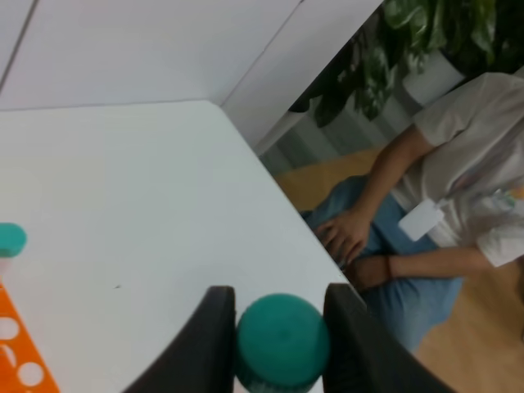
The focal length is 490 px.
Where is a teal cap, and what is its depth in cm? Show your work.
Pixel: (282, 342)
Opposite edges: (237, 343), (329, 343)
Size in the image = 329 − 237 = 92 px
Actual size ≈ 1.9 cm
Distance from the camera = focal length × actual size ÷ size in the image = 490 × 1.9 ÷ 92 = 10.1 cm
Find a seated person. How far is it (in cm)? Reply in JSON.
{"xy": [426, 222], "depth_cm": 120.7}
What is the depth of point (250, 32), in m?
0.699
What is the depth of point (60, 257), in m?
0.458
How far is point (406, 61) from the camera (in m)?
1.449
